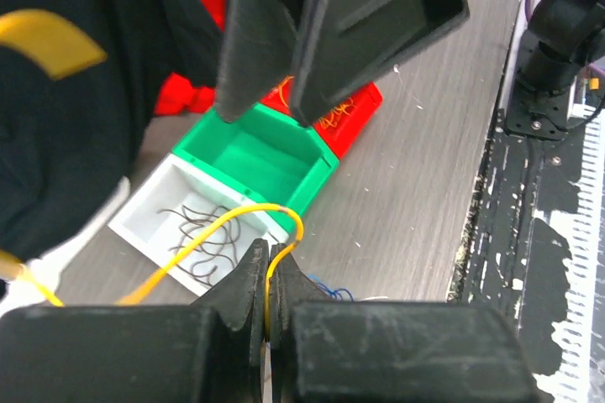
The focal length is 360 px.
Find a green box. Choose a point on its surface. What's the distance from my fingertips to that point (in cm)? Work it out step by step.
Where the fingertips would meet: pixel (266, 247), depth ≈ 14.9 cm
Green box: pixel (266, 155), depth ≈ 53.6 cm
Ahead = object depth - fingertip depth = 53.6 - 14.9 = 38.7 cm
Right of the fingertips ≈ -0.6 cm
Down from the fingertips ≈ -8.9 cm
Straight-line distance = √(ahead² + right² + down²) = √(38.7² + (-0.6)² + (-8.9)²) = 39.7 cm
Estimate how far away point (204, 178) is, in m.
0.45
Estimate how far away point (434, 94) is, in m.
0.54
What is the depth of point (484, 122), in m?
0.51
